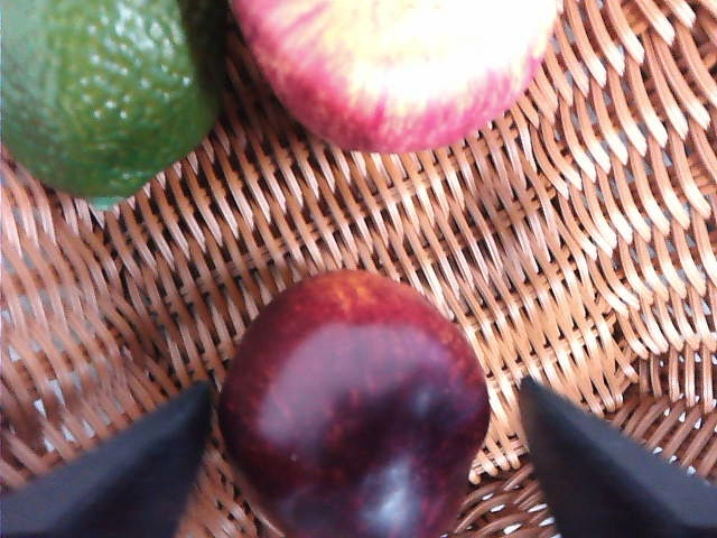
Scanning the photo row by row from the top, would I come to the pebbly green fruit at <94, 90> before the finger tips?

Yes.

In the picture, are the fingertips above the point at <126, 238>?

No.

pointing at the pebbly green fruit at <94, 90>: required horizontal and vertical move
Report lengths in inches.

Move 2.2 inches to the left and 2.7 inches up to align with the pebbly green fruit at <94, 90>.

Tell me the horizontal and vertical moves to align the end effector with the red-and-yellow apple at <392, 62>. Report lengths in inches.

0.1 inches to the right and 2.9 inches up, then it's aligned.

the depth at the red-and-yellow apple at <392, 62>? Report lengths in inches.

It's 3.6 inches away.

